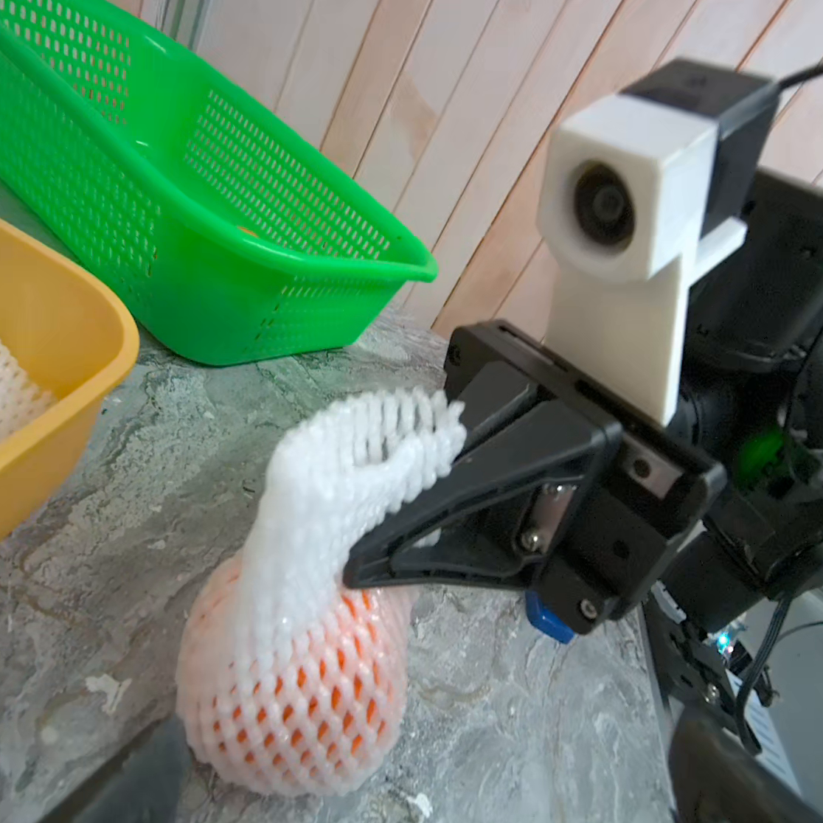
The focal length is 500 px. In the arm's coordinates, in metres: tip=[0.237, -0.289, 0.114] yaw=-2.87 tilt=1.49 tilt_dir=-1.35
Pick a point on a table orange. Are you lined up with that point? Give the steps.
Table orange: at (296, 689)
Spot straight below the gripper: below the picture
Offset right in the picture ≈ -0.019 m
Offset up in the picture ≈ 0.023 m
Picture right, in the arm's axes = (cos(yaw), sin(yaw)) = (cos(-2.87), sin(-2.87)) = (-0.963, -0.268)
Picture up, in the arm's axes = (-sin(yaw), cos(yaw)) = (0.268, -0.963)
Move = offset right · picture right + offset up · picture up = -0.019 · (-0.963, -0.268) + 0.023 · (0.268, -0.963) = (0.024, -0.017) m
Target = tip + move = (0.237, -0.289) + (0.024, -0.017) = (0.261, -0.306) m
Length of the move = √(0.024² + (-0.017)²) = 0.029 m
Lined up (within 0.02 m)? 0.029 ≥ 0.02, so no
